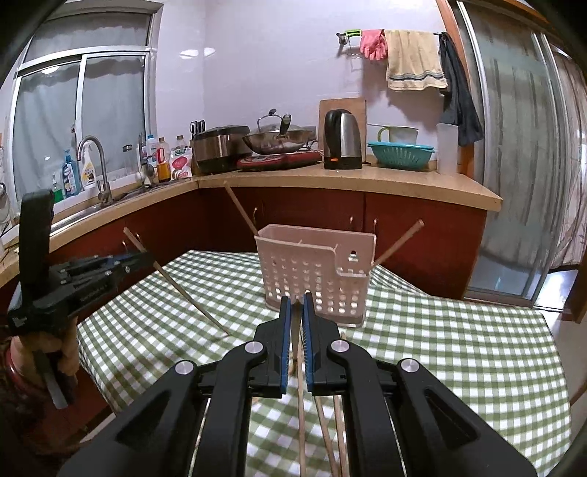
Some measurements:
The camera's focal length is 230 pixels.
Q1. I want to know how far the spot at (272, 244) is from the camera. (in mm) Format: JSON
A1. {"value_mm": 341}

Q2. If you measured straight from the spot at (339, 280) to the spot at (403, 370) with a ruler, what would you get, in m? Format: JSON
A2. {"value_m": 0.254}

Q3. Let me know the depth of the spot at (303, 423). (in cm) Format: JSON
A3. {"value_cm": 20.6}

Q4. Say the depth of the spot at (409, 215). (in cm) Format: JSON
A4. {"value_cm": 56.5}

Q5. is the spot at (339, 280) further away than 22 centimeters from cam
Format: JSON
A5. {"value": true}

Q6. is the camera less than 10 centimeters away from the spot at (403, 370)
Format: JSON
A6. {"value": true}

